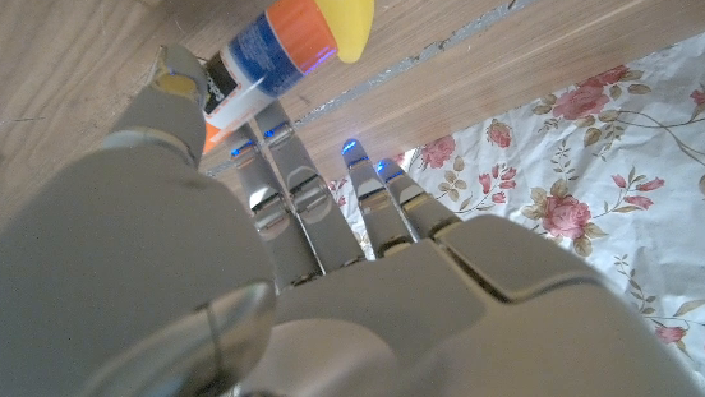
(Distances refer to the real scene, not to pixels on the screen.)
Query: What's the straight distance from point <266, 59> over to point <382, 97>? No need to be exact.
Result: 0.24 m.
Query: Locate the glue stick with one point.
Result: <266, 55>
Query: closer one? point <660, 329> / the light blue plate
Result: No light blue plate visible.
